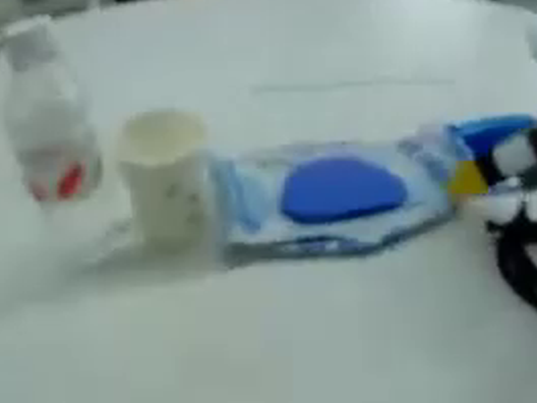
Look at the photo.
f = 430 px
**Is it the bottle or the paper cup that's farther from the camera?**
the paper cup

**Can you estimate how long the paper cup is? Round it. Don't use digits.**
ten centimetres

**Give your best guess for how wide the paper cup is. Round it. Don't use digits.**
five centimetres

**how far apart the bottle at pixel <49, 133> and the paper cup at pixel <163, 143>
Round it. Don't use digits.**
eight centimetres

